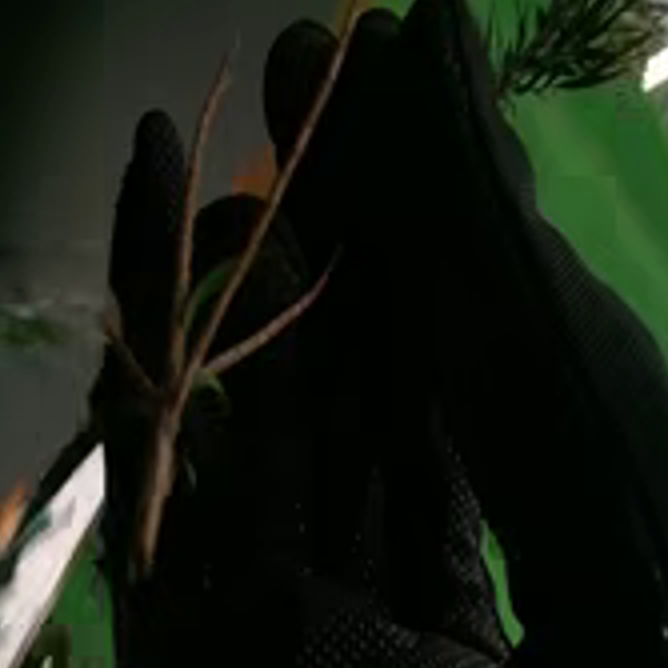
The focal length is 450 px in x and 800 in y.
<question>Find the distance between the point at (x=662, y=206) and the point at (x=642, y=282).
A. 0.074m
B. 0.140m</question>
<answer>B</answer>
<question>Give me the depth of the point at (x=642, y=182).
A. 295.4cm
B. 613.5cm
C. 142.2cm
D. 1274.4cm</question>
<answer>C</answer>
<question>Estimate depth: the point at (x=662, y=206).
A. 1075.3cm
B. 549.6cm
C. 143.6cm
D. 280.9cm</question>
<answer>C</answer>
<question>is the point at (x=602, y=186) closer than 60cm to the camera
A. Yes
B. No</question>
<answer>B</answer>
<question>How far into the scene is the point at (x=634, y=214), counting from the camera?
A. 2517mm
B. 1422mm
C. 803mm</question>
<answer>B</answer>
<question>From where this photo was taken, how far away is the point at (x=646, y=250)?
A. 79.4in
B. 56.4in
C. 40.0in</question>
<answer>B</answer>
